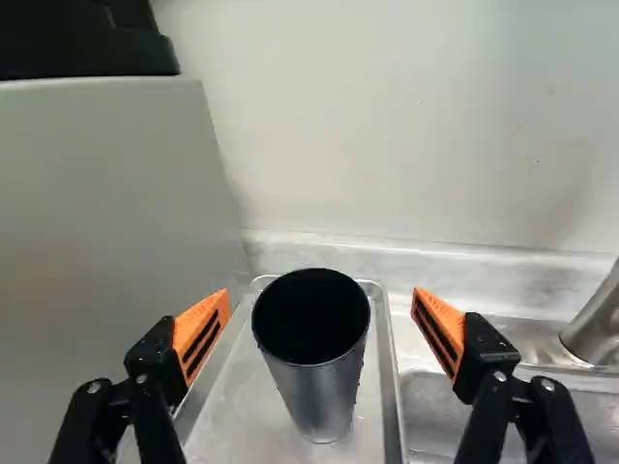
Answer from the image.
(1) Straight-line distance, the point at column 189, row 296 to the point seen at column 107, row 250? [centimetres]
Solution: about 10.3 cm
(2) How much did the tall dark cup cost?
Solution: I can't tell its price from a photo.
(3) The wall seen at column 388, row 126 is how far from the camera? [centimetres]
Solution: about 29.7 cm
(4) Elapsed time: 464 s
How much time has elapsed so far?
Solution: 464 seconds
(5) So is the tray seen at column 226, row 432 further from the camera than 50 cm, would you say?
Solution: no
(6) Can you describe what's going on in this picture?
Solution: A gripper with two orange-tipped fingers is held open around a tall dark cup, with metal surfaces and a pale wall behind it.
(7) How much distance separates the camera from the cup seen at column 315, row 386? [centimetres]
Solution: about 15.5 cm
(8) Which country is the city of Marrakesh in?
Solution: Morocco
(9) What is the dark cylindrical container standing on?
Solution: A shallow metal tray
